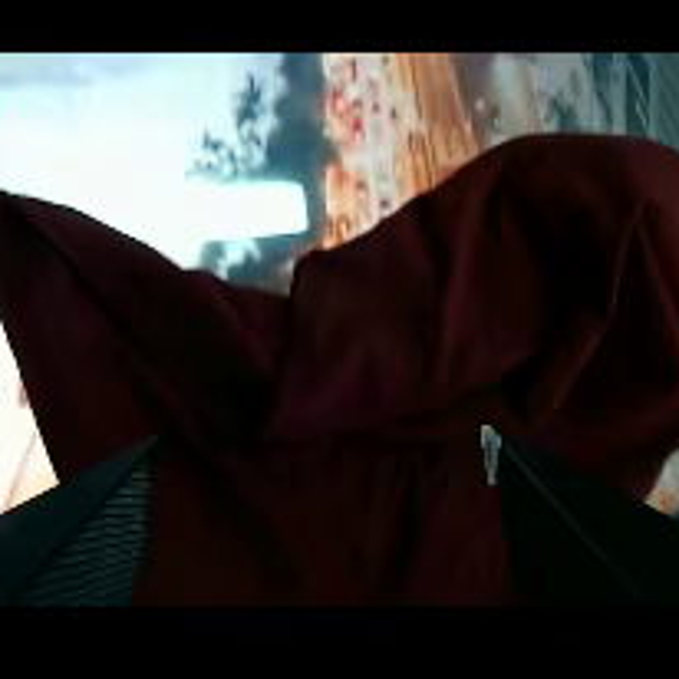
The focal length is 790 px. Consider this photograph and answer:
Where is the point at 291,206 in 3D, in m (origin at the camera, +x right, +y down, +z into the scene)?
(-0.026, -0.073, 0.431)

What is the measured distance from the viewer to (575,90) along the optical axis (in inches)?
22.16

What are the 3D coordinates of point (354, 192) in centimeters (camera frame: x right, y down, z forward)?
(0.8, -8.4, 45.4)

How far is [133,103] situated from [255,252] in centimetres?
9.5

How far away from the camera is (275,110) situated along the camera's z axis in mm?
427

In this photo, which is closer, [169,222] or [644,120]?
[169,222]

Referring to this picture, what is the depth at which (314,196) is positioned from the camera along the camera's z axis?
0.439 metres

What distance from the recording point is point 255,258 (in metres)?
0.417

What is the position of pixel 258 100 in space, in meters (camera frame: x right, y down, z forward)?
(-0.043, -0.128, 0.421)

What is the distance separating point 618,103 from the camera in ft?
1.933

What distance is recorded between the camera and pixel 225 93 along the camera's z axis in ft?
1.350

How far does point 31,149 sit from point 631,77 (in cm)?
44.6

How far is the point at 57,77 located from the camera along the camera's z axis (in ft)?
1.191

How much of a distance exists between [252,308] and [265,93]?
0.118 m

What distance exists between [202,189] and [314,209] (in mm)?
67

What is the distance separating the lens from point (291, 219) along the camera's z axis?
430mm

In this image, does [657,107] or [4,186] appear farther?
[657,107]

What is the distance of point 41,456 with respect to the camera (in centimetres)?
34.9

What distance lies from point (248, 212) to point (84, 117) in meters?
0.094

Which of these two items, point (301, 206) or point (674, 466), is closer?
point (301, 206)

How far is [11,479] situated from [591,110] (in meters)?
0.457
